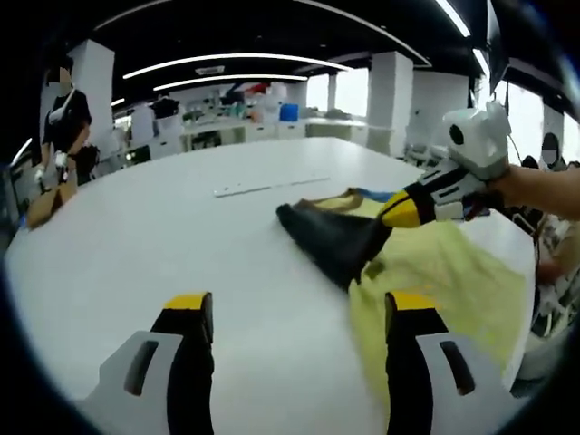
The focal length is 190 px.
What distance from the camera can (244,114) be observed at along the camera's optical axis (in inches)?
191.07

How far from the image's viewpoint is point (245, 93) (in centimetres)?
509.0

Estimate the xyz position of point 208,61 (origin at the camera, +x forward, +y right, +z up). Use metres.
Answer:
(3.774, -2.564, 4.387)

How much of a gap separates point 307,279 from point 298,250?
51 millimetres

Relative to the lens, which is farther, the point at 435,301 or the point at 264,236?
the point at 264,236

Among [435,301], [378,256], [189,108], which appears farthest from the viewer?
[189,108]

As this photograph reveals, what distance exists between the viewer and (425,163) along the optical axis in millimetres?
2156

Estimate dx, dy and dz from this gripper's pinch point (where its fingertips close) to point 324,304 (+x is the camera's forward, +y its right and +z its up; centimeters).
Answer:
(5.8, 3.0, -4.4)

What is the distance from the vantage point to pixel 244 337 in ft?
0.478

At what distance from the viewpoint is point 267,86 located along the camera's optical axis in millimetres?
5423

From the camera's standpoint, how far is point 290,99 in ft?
20.041

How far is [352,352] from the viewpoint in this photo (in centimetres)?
13.4

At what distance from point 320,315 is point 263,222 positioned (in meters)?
0.183

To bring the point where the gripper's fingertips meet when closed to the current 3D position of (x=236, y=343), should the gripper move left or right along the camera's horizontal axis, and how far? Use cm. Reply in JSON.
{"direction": "left", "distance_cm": 5.3}

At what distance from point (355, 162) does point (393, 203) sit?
47.7cm

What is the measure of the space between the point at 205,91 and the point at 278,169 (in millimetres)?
6636

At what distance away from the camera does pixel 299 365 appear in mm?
125

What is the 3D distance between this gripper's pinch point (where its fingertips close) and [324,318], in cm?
7.4

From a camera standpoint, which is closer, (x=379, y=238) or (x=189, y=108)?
(x=379, y=238)

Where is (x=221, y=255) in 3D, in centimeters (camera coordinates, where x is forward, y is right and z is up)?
(24.0, -10.2, -5.5)

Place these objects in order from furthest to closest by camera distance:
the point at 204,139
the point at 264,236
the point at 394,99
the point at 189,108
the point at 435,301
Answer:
1. the point at 189,108
2. the point at 204,139
3. the point at 394,99
4. the point at 264,236
5. the point at 435,301

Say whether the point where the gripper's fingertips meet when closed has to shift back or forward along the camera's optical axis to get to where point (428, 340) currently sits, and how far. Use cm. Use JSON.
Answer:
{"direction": "back", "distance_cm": 7.1}

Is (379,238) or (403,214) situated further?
(379,238)

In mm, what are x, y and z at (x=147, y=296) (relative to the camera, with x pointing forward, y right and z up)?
(163, -182, -100)

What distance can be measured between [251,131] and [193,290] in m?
2.223

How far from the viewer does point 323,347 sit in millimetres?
140

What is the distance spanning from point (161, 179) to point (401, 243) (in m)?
0.653
